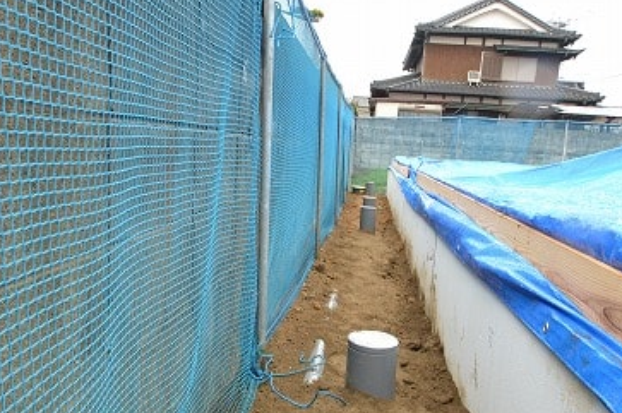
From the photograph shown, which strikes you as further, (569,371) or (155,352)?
(155,352)

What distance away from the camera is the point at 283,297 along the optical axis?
4.41m

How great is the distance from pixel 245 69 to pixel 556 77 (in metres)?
27.4

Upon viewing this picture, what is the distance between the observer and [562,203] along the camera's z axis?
8.30 feet

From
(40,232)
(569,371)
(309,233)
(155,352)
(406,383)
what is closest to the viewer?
(40,232)

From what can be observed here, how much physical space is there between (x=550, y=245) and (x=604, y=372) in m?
0.69

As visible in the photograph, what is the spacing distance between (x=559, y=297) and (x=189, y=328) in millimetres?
1520

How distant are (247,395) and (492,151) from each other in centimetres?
1456

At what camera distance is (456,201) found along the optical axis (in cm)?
407

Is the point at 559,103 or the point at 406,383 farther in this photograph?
the point at 559,103

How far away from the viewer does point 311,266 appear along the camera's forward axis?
20.4 ft

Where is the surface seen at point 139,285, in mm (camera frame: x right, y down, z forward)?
(-572, 271, 1800)

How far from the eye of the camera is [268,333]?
12.6 ft

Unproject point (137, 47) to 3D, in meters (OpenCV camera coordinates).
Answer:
(-0.52, -0.49, 1.66)

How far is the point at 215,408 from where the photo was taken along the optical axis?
2737 millimetres

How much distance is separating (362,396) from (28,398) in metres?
2.32

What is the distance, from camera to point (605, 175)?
3.67 m

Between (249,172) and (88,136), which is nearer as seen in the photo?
(88,136)

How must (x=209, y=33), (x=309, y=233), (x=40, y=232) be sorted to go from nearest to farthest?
(x=40, y=232) → (x=209, y=33) → (x=309, y=233)

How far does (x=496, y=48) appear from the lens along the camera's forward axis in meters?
25.8

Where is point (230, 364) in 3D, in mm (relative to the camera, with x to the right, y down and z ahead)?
(-449, 912, 2984)

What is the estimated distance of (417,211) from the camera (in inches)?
235

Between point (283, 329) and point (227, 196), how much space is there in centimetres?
186
